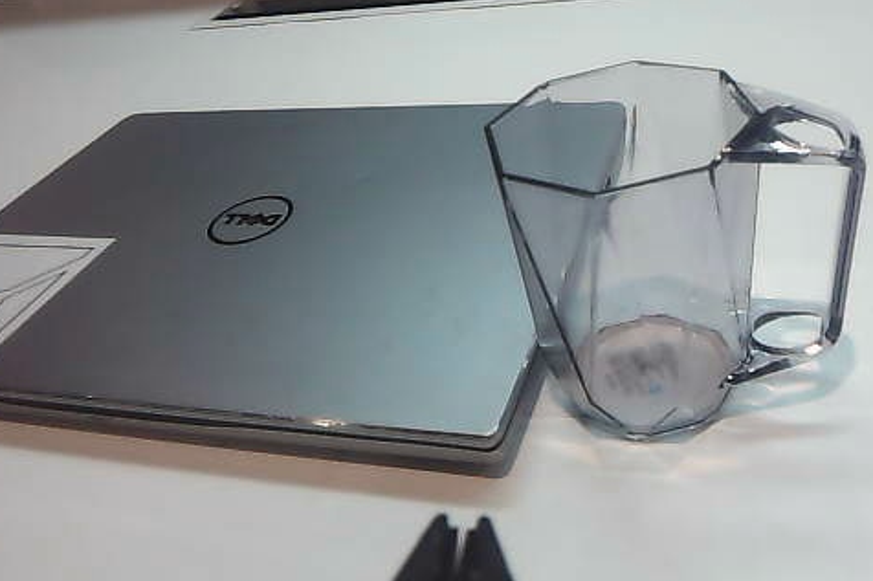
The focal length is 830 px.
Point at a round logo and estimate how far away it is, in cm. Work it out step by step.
Pixel: (252, 224)
Endpoints: (207, 236), (291, 204)
Size in the image = √((291 − 207)² + (236 − 204)²) = 90 px
Physical size ≈ 4.0 cm
Depth = focal length × physical size ÷ size in the image = 830 × 4.0 ÷ 90 = 36.9 cm
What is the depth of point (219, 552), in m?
0.264
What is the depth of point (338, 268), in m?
0.352
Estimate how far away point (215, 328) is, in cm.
33.1
